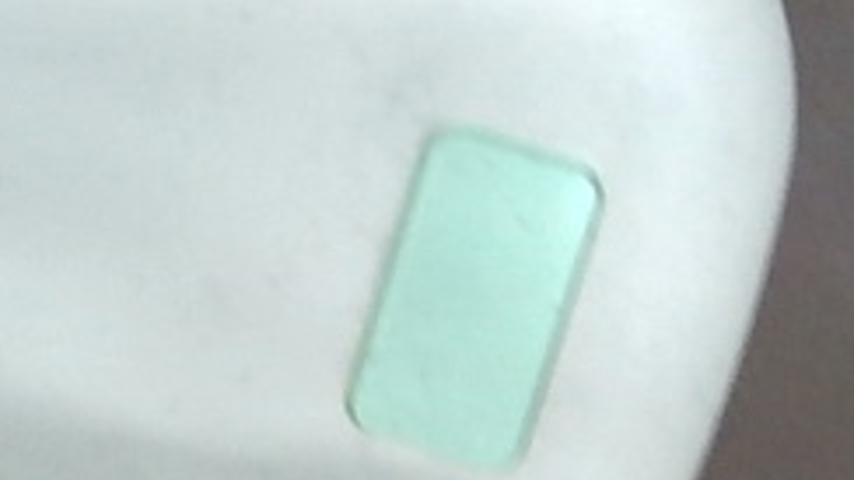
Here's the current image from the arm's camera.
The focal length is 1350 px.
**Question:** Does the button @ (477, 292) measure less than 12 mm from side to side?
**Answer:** No.

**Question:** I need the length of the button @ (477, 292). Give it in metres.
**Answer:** I'd guess 0.048 m.

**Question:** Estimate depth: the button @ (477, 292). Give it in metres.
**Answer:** The button @ (477, 292) sits about 0.196 m away.

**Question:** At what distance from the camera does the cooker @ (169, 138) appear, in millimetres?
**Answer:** Close to 198 mm.

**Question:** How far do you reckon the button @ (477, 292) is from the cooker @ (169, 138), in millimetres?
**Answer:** I'd say 50 mm.

